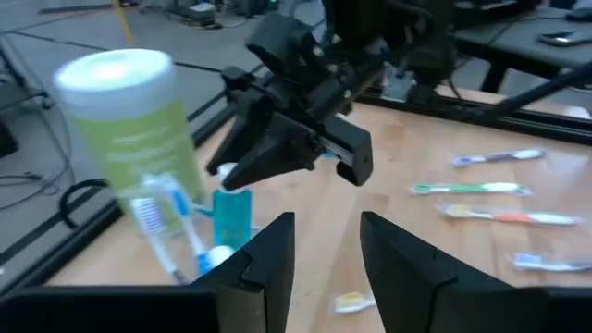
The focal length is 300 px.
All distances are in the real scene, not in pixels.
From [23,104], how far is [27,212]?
4.556ft

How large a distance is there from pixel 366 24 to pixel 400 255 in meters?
0.226

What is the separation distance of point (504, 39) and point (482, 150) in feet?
1.629

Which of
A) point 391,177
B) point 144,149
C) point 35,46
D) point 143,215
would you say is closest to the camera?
point 143,215

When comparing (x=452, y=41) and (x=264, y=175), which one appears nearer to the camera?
(x=264, y=175)

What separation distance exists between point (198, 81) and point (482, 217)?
2.810 metres

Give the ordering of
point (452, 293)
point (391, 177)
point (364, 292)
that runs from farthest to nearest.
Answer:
point (391, 177) > point (364, 292) > point (452, 293)

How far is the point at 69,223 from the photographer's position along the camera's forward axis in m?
1.402

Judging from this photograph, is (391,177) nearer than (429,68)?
Yes

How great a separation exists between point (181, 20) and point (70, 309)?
527.1cm

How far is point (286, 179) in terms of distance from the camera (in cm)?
48.7

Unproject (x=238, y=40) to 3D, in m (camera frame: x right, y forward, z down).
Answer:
(-0.763, 3.780, -1.637)

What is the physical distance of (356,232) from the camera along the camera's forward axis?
40.6 centimetres

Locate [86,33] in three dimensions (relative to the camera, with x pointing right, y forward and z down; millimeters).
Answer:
(-2682, 3749, -1718)

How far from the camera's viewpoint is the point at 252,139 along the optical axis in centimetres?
27.8

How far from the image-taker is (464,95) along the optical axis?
0.712 metres

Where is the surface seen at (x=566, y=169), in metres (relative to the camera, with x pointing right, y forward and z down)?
(0.460, 0.508, 0.000)

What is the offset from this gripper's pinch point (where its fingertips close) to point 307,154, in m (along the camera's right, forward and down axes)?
(-0.002, 0.141, -0.031)

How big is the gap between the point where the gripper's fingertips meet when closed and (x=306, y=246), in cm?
29.0

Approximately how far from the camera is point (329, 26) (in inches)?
10.13

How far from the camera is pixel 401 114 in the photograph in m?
0.652

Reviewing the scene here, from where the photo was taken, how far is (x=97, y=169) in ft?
6.051

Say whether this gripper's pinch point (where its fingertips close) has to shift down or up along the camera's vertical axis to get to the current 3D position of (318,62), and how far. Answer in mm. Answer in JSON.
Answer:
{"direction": "up", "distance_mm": 101}

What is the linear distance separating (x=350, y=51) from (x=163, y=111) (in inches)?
7.56

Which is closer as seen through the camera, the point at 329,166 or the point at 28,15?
the point at 329,166

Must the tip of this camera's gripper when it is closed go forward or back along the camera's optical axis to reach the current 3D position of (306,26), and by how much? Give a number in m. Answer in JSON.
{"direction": "forward", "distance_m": 0.107}

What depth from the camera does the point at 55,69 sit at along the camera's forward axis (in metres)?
2.887
